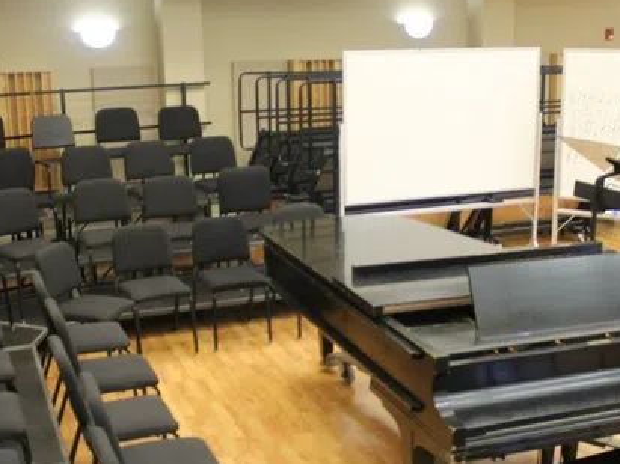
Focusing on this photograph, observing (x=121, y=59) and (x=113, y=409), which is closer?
(x=113, y=409)

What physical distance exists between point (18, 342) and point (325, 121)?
16.4ft

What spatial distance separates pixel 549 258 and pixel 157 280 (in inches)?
109

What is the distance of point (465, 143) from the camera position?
6493 mm

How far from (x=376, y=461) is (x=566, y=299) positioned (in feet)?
4.80

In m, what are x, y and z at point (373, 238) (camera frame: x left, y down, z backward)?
(-0.34, 0.04, -4.95)

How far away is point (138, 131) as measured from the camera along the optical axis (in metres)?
8.66

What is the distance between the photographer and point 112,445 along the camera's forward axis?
122 inches

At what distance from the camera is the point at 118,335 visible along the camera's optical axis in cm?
483

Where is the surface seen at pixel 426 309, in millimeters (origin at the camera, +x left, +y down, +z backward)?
(-454, 304, -3638)

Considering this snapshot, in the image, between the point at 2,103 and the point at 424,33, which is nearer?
the point at 2,103

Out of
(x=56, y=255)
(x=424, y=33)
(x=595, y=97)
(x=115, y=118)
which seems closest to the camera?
(x=56, y=255)

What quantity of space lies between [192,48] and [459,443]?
22.1ft

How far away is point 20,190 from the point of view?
6.31 meters

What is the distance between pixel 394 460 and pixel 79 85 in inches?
245

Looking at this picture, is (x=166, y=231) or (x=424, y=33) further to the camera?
(x=424, y=33)

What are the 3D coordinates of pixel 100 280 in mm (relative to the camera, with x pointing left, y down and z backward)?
(1616, 378, -7122)

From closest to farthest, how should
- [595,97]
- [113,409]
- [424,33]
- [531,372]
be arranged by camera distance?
1. [531,372]
2. [113,409]
3. [595,97]
4. [424,33]

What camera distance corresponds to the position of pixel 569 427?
3.18m

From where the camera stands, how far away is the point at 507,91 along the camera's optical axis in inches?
256

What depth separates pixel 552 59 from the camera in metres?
11.1

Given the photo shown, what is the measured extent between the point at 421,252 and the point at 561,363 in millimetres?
1351

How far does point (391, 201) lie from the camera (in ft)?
20.8
